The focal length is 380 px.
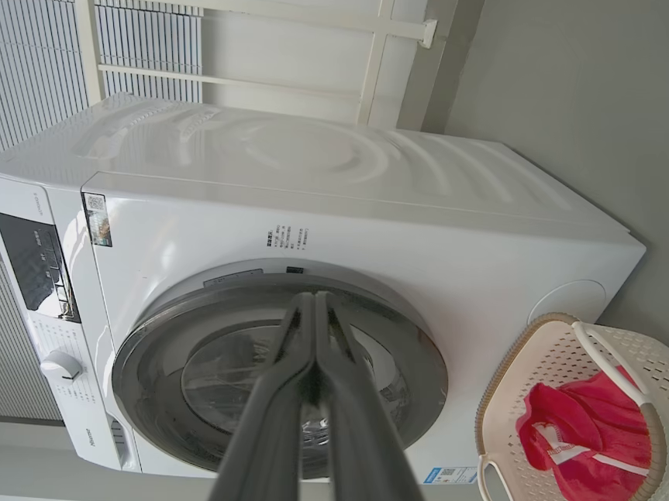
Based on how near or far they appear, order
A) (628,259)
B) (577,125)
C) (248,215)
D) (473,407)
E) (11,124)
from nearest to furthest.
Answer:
(248,215)
(628,259)
(473,407)
(577,125)
(11,124)

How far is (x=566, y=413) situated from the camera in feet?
1.64

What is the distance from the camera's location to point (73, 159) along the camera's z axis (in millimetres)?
476

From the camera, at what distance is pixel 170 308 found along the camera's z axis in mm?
436

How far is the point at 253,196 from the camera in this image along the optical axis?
18.40 inches

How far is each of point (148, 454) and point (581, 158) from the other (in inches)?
36.72

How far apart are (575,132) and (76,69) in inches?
52.48

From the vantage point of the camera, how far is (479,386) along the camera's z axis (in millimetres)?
587

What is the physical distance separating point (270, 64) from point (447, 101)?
562 mm

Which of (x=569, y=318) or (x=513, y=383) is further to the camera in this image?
(x=513, y=383)

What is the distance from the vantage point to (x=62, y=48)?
110.2cm

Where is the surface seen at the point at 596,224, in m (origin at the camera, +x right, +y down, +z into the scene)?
(0.366, -0.035, 0.564)

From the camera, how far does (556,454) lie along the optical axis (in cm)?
48.2

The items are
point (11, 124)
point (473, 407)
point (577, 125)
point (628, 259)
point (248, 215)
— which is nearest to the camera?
point (248, 215)

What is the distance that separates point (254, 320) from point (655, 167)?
59.1 cm

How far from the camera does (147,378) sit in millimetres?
492

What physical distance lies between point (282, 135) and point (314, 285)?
35.1 cm

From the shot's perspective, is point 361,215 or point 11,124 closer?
point 361,215

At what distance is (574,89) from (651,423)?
0.61 m

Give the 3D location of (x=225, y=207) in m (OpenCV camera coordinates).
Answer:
(-0.128, -0.049, 0.437)

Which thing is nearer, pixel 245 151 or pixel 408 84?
pixel 245 151

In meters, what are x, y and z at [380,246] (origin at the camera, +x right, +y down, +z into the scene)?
(0.053, -0.004, 0.467)

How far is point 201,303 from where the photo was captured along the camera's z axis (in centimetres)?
43.8
